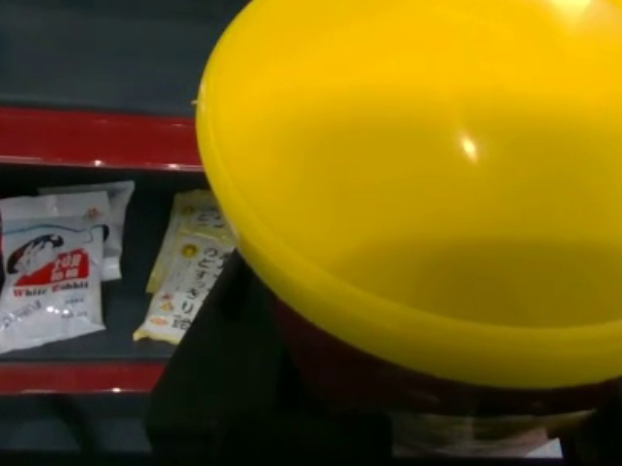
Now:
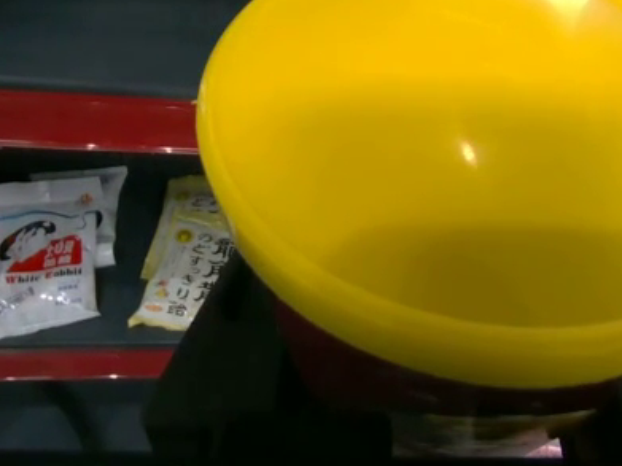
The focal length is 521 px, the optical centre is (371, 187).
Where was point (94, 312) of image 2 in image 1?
[100, 326]
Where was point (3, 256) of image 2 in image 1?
[12, 270]
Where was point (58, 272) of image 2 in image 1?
[64, 286]
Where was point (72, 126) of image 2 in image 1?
[79, 143]
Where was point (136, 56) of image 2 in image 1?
[145, 75]
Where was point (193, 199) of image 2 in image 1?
[198, 214]
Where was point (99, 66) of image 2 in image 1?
[109, 84]
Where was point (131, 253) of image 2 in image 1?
[137, 267]
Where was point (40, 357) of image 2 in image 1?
[46, 370]
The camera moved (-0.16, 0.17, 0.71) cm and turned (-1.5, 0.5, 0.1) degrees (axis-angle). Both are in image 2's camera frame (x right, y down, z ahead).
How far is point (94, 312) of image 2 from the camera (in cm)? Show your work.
In image 1: (100, 326)
Lens distortion: small
Without the rotation = (100, 326) rotated by (1.5, -0.5, -0.1) degrees = (96, 313)
Shift in x = 96 - 94 = 2 px, too small to triangulate
Depth ~ 68.5 cm
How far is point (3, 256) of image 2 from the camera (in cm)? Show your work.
In image 1: (12, 270)
Lens distortion: small
Without the rotation = (12, 270) rotated by (1.5, -0.5, -0.1) degrees = (7, 257)
Shift in x = 7 - 3 = 4 px, too small to triangulate
Depth ~ 68.9 cm
